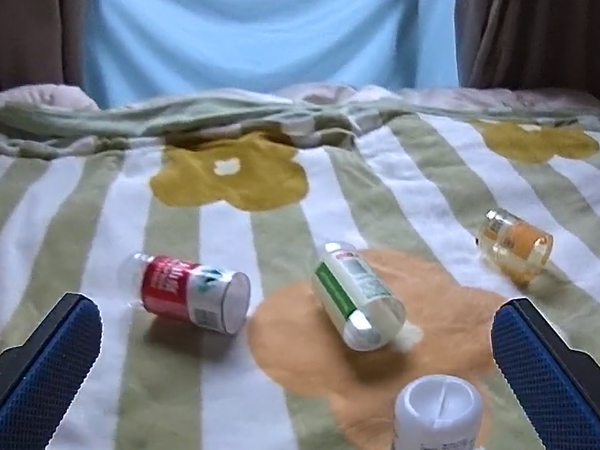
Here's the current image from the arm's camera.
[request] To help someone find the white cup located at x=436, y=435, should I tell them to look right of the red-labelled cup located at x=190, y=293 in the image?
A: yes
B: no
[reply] A
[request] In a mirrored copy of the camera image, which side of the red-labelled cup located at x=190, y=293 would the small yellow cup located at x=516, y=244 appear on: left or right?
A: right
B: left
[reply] B
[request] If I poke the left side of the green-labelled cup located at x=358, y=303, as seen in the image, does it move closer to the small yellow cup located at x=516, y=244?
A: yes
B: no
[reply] A
